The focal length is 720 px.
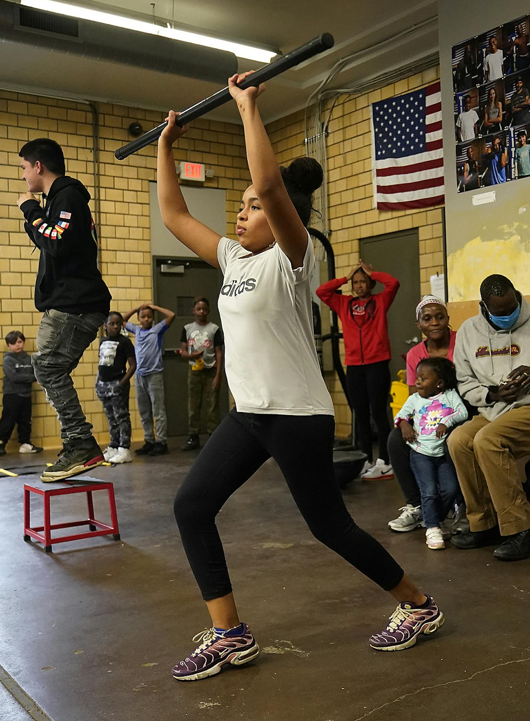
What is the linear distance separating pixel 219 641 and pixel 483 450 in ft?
6.13

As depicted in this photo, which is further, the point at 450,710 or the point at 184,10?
the point at 184,10

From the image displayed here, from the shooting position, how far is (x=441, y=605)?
2928mm

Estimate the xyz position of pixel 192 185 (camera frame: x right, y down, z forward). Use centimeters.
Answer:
(-99, -238, 978)

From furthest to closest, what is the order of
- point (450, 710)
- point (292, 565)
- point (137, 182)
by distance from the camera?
point (137, 182), point (292, 565), point (450, 710)

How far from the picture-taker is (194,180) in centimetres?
975

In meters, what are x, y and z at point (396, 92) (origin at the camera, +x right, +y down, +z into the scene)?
(1.49, -3.04, 8.15)

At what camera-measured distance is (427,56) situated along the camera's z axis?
25.2 ft

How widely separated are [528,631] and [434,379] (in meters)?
1.76

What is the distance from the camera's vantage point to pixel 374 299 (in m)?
6.13

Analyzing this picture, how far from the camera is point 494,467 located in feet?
11.9

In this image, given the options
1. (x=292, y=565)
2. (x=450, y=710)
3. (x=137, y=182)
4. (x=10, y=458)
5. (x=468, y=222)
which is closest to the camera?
(x=450, y=710)

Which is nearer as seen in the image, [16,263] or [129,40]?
[129,40]

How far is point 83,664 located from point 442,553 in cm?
197

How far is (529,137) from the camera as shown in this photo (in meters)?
5.84

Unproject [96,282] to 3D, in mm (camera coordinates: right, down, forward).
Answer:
(-875, -407, 3736)

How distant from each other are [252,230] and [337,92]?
7.22 m

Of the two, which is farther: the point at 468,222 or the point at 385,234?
the point at 385,234

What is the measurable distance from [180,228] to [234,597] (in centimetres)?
156

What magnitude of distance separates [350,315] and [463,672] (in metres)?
4.17

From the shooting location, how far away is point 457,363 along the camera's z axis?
4078 millimetres

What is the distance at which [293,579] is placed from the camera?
3348 millimetres

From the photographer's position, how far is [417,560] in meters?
3.56
